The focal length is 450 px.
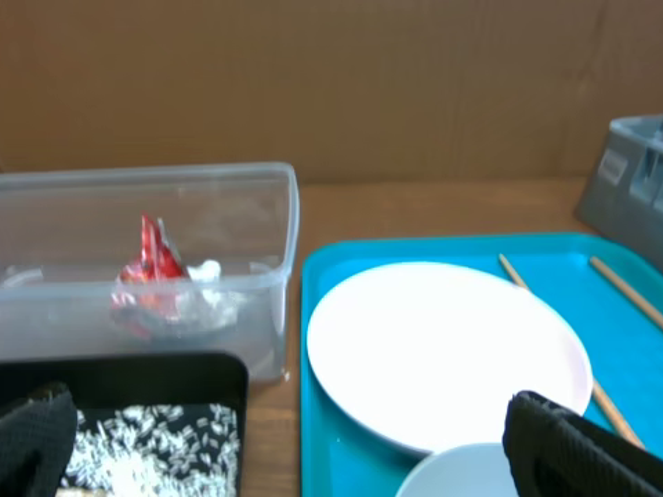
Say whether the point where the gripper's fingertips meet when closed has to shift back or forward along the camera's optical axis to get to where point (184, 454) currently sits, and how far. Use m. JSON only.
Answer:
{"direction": "forward", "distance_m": 0.167}

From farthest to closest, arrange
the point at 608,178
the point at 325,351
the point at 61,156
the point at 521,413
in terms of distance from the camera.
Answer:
1. the point at 61,156
2. the point at 608,178
3. the point at 325,351
4. the point at 521,413

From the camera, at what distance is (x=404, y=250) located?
1.474 feet

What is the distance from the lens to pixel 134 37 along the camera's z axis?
1.724 feet

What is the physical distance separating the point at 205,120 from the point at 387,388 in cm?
43.2

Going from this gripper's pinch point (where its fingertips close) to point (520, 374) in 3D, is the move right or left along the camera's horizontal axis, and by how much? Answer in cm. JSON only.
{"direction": "right", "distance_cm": 13.7}

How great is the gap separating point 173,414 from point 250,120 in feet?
1.33

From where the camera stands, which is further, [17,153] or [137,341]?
[17,153]

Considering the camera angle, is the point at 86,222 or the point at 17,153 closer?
the point at 86,222

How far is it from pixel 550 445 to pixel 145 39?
1.944 feet

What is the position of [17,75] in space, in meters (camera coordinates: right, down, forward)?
(-0.413, -0.228, 0.552)

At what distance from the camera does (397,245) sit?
448mm

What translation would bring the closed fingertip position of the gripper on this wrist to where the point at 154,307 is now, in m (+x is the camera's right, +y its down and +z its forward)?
(-0.098, 0.001, 0.168)

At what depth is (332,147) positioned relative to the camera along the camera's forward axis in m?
0.60

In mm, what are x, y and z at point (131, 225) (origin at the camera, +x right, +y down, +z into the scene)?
(-195, -22, 423)

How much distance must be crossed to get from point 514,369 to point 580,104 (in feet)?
1.34

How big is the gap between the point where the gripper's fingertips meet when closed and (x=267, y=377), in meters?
0.23

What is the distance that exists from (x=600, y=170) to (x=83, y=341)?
50.9cm

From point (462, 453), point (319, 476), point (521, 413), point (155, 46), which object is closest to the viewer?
point (521, 413)

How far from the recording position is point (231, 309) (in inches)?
10.55

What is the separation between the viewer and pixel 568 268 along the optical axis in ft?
1.43

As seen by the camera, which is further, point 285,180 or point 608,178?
point 608,178

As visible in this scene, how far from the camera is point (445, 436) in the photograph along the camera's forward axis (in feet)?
0.90

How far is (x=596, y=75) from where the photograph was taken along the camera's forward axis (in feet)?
1.84

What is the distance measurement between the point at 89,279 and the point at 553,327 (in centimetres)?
40.8

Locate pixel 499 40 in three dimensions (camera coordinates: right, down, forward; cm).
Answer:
(19.3, -24.1, 53.5)

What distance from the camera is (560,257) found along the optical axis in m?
0.45
